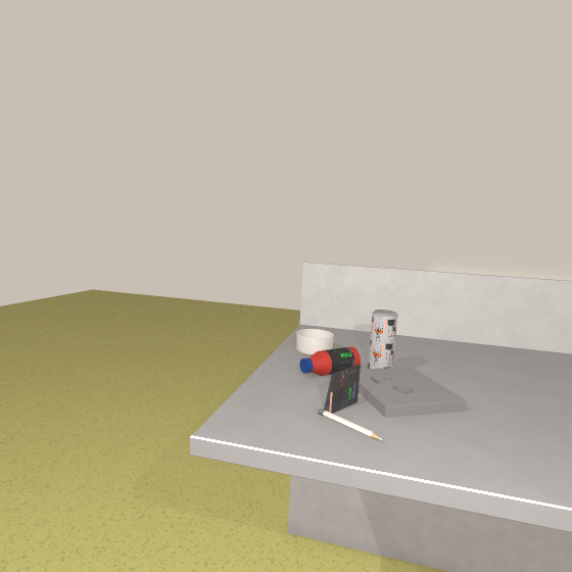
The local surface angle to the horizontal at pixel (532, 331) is 90°.
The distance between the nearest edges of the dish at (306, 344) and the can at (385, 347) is 12.0 centimeters.
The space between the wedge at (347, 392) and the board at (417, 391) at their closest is 2.1 centimeters.
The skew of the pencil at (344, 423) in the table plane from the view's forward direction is 46°.
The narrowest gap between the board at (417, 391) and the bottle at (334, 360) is 1.2 centimeters.
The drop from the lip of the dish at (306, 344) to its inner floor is 3.9 centimeters.
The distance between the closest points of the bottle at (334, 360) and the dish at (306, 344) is 8.2 centimeters.
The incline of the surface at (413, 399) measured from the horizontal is 2°.
